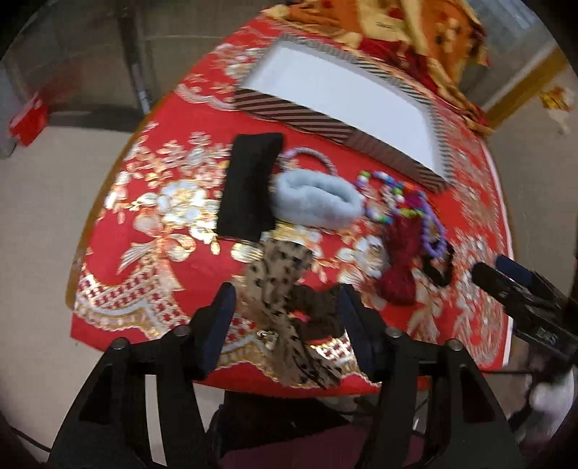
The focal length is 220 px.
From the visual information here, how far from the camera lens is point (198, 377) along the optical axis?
0.208 feet

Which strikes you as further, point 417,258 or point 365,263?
point 417,258

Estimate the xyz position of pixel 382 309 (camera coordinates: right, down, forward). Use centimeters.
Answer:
(10.4, 7.9, 21.4)

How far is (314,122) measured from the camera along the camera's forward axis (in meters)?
0.237

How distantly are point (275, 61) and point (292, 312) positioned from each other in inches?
14.91

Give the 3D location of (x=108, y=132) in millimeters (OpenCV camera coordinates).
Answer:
(-1163, -682, 994)

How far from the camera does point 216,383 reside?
15.9 centimetres

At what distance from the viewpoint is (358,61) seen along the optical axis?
0.305m

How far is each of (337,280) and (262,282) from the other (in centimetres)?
8.7

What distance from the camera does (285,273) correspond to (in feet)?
0.505

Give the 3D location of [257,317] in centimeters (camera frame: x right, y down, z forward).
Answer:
(-2.4, 6.9, 17.8)

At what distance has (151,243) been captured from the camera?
7.11 inches

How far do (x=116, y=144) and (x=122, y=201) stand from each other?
1307 mm

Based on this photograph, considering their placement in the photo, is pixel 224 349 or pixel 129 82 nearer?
pixel 224 349

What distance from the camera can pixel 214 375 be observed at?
15.9 cm

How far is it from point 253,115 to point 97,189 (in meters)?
1.222

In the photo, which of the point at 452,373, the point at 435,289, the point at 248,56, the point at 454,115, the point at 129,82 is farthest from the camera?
the point at 129,82

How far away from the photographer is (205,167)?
21.3 cm

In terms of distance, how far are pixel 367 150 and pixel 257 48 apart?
11.35 inches

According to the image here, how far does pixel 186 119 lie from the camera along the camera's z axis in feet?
0.724

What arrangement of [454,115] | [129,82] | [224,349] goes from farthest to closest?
[129,82] → [454,115] → [224,349]

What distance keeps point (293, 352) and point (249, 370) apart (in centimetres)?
4.5

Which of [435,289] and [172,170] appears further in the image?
[435,289]
